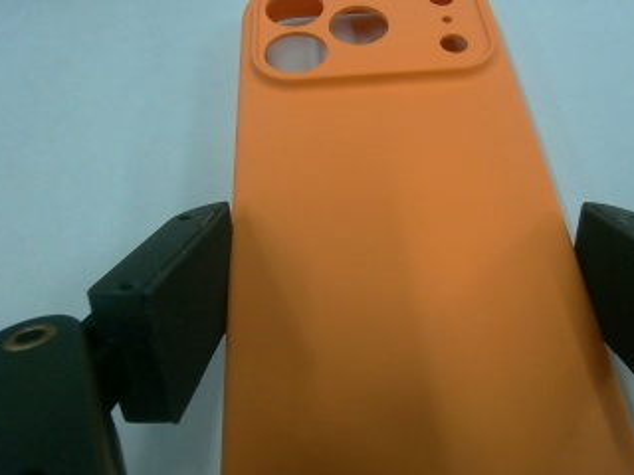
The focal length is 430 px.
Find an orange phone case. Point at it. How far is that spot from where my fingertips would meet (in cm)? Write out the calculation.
Where the fingertips would meet: at (407, 262), depth ~ 11.2 cm
Orange phone case: at (419, 365), depth ~ 7.8 cm
Forward = object depth - fingertip depth = 7.8 - 11.2 = -3.4 cm
Right of the fingertips ~ -0.1 cm
Down from the fingertips ~ 1.7 cm
Distance = sqrt(forward**2 + right**2 + down**2) = sqrt((-3.4)**2 + (-0.1)**2 + 1.7**2) = 3.8 cm
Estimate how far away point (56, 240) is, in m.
0.110
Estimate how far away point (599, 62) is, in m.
0.134
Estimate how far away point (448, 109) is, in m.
0.101
